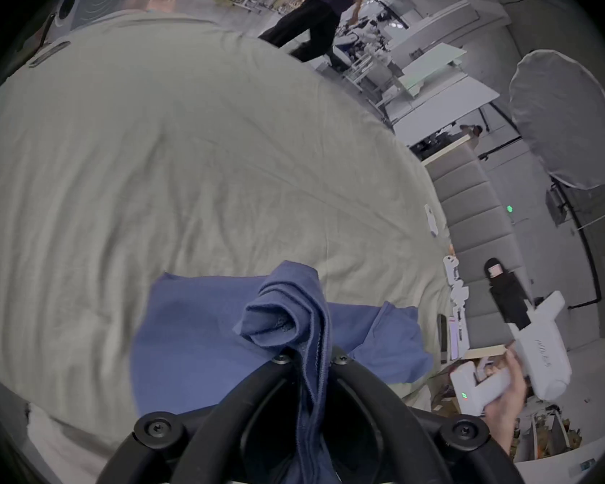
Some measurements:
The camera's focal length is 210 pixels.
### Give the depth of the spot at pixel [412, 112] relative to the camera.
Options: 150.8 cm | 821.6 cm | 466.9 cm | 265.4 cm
265.4 cm

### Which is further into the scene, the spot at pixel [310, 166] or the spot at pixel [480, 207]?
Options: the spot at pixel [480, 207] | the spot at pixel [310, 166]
the spot at pixel [480, 207]

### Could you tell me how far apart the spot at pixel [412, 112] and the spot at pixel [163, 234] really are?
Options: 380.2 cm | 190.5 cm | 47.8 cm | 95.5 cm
380.2 cm

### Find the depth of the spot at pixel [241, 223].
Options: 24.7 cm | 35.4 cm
24.7 cm

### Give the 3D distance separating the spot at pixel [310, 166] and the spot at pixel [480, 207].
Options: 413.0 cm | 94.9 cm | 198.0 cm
94.9 cm

